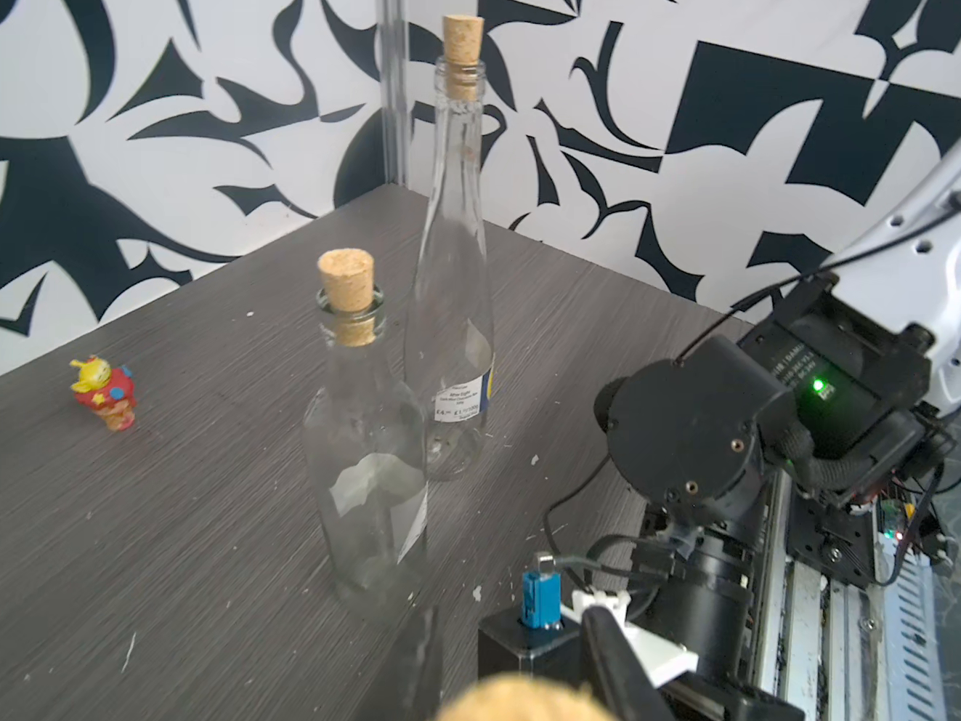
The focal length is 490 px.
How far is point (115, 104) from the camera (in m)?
0.516
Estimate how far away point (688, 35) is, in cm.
61.2
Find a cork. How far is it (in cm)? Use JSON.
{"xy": [346, 267], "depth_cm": 20.6}
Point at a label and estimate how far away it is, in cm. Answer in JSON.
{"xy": [463, 400], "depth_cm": 39.0}
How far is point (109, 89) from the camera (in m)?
0.507
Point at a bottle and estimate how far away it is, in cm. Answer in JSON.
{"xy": [448, 349], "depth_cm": 36.1}
